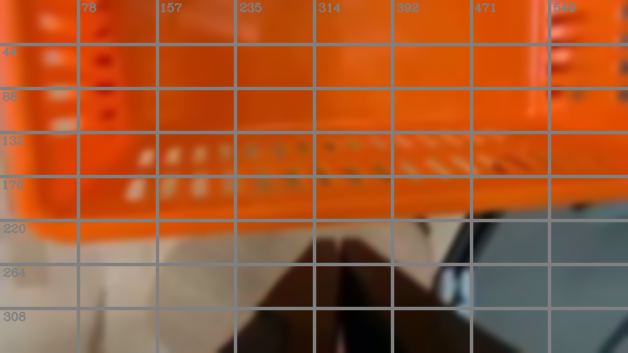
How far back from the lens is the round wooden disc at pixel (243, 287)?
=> 10.5 inches.
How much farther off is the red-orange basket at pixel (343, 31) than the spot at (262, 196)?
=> 2.3 inches.
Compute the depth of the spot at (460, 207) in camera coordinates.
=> 5.9 inches.
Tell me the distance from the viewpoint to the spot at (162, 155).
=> 7.5 inches.
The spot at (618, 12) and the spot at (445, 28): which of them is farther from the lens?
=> The spot at (445, 28).
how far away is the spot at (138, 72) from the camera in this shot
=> 8.0 inches.
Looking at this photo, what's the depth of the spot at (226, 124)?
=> 8.4 inches.
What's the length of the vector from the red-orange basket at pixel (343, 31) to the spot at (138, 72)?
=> 3.1 inches.
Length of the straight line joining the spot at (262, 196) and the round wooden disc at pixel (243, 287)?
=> 5.0 inches.
